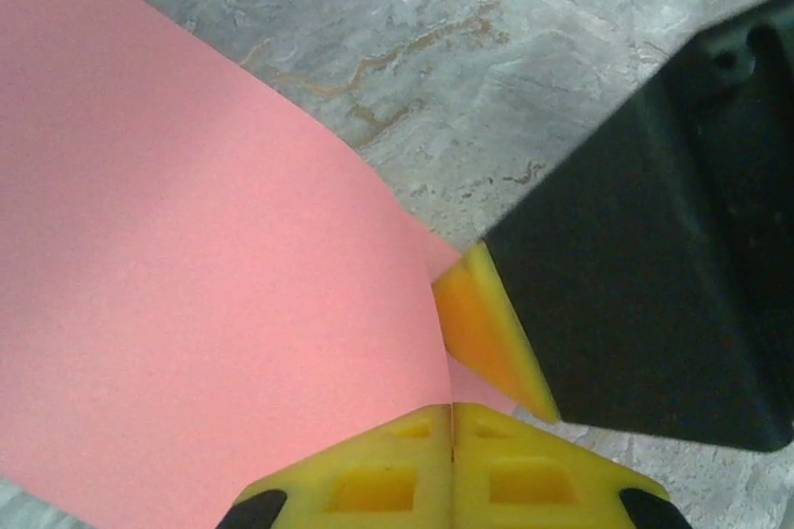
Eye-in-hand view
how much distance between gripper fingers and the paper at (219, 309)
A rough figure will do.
7 centimeters
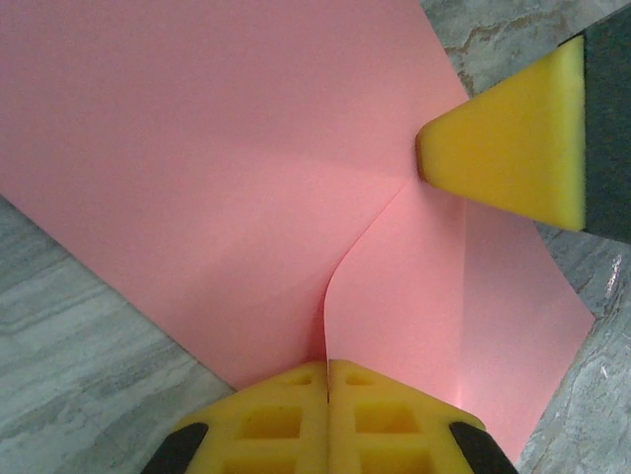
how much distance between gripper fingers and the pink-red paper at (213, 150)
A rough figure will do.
6 centimeters
